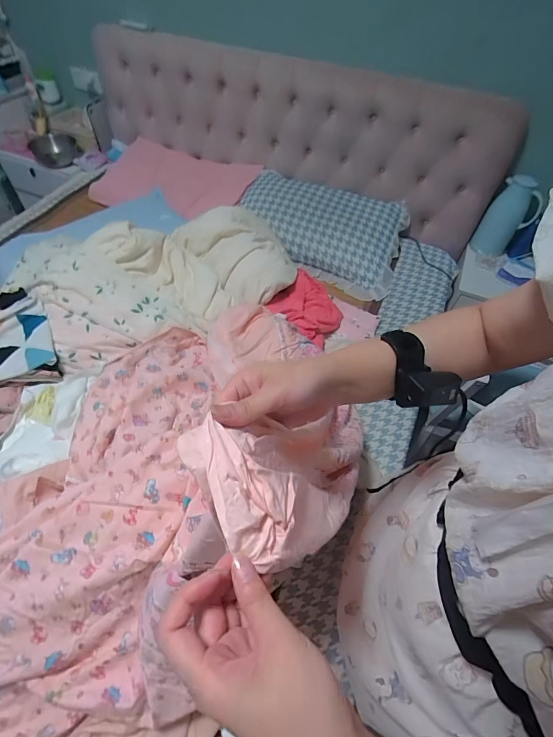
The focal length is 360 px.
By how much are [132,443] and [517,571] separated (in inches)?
25.16

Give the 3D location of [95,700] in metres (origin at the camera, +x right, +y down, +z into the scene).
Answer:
(-0.302, 0.553, 0.594)

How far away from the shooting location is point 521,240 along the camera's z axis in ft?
4.562

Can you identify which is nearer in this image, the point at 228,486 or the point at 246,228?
the point at 228,486

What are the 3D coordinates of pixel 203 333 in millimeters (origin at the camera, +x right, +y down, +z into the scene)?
(-219, -105, 1066)

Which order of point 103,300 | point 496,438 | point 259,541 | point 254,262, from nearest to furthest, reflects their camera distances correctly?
point 259,541, point 496,438, point 103,300, point 254,262

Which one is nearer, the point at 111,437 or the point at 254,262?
the point at 111,437

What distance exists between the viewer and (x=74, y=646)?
60.2 cm

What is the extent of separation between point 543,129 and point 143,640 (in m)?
1.813

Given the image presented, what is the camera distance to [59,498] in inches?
27.30

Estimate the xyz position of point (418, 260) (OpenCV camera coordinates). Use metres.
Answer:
(0.590, -0.450, 1.484)

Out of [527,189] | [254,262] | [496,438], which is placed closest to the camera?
[496,438]

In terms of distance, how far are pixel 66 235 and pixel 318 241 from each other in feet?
3.160

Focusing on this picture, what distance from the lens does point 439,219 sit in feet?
4.870

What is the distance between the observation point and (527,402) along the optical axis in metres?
0.273

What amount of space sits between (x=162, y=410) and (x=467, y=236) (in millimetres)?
1421

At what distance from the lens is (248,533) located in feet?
0.828

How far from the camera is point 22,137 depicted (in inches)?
79.66

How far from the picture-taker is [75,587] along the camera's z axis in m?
0.607

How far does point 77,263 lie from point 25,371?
33.9 centimetres

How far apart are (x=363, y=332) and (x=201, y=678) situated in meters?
1.128

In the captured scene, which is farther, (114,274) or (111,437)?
(114,274)

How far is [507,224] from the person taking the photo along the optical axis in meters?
1.413
